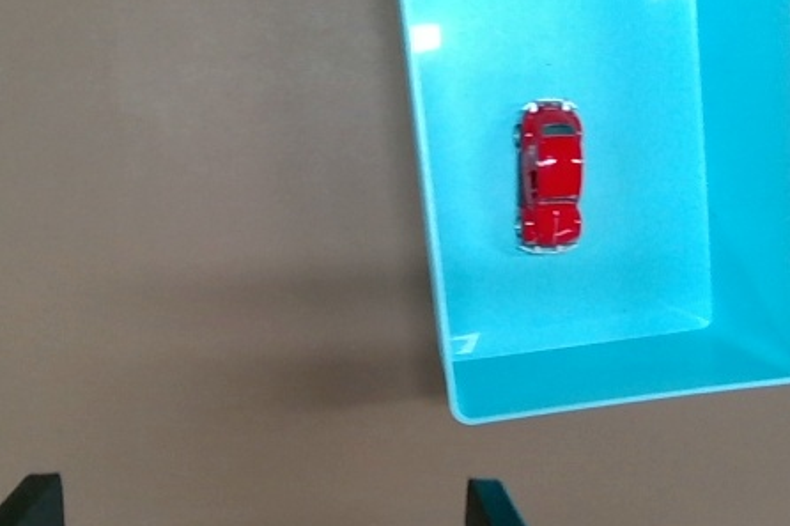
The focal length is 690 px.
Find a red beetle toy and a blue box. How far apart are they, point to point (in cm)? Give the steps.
Red beetle toy: pixel (548, 179), depth ≈ 49.3 cm
Blue box: pixel (757, 139), depth ≈ 46.1 cm
Gap in the image plane ≈ 13.4 cm
Depth gap = 49.3 - 46.1 = 3.2 cm
Total distance = √(gap in the image plane² + depth gap²) = √(13.4² + 3.2²) = 13.8 cm
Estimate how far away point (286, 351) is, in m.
0.56
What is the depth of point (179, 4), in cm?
51.7
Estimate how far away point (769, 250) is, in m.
0.46
